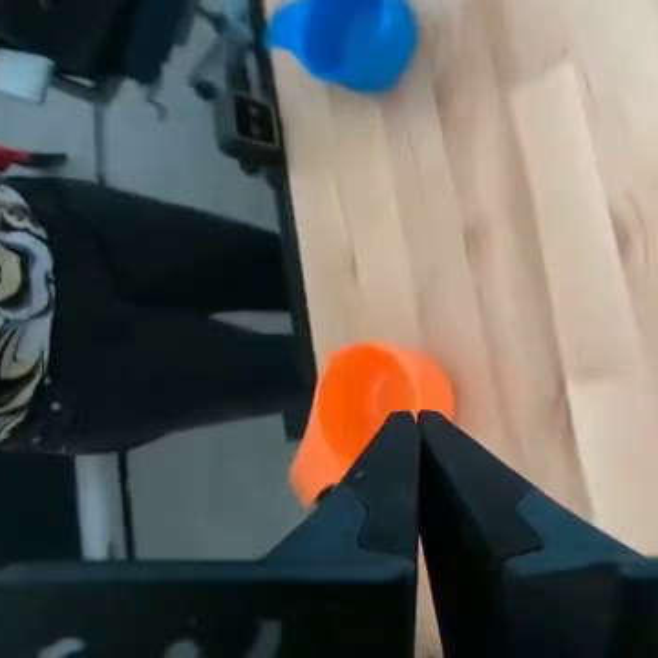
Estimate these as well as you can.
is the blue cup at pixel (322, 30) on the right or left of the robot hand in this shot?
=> left
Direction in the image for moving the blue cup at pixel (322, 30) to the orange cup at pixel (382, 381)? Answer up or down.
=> down
